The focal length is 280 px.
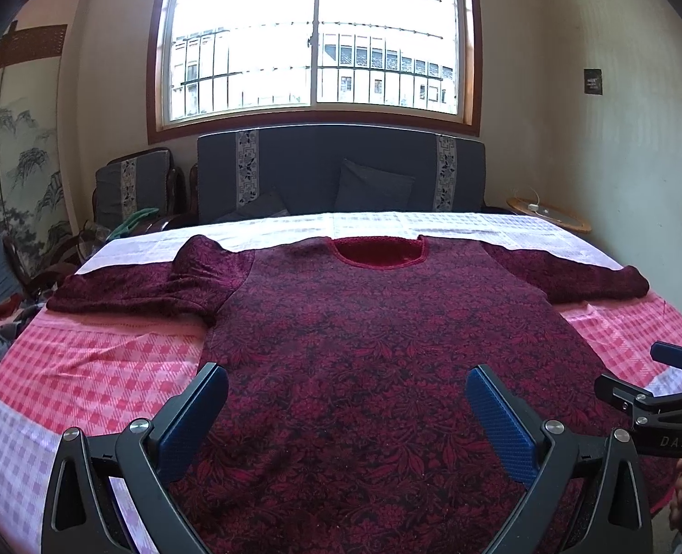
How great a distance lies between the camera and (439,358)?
24.2 cm

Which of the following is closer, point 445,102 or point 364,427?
point 364,427

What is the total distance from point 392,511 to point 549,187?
228.5 cm

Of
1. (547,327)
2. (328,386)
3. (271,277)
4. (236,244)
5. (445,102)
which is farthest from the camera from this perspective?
(445,102)

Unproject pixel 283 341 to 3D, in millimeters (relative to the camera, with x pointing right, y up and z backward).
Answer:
(-55, -62, -263)

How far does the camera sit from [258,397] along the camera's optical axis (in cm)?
19.9

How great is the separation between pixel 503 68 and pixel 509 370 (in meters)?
2.04

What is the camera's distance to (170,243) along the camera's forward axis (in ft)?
1.76

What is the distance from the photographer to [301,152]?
130.0 cm

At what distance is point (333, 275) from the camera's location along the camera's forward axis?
0.39 meters

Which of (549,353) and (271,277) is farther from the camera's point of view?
(271,277)

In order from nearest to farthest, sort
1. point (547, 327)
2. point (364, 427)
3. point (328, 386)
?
1. point (364, 427)
2. point (328, 386)
3. point (547, 327)

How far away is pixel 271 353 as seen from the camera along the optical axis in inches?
9.76

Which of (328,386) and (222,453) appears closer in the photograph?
(222,453)

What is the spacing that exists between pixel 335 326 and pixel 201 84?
6.314ft

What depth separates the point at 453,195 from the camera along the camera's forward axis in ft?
4.68

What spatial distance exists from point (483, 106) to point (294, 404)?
194.5cm

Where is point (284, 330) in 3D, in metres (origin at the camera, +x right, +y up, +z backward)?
(-0.057, -0.054, -0.278)

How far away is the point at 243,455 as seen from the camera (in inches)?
6.13

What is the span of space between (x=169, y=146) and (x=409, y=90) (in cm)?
154.7

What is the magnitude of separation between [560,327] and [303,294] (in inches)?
12.94

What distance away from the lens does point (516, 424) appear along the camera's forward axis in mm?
63

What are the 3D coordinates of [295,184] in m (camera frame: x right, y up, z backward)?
(-0.226, 0.459, -1.352)
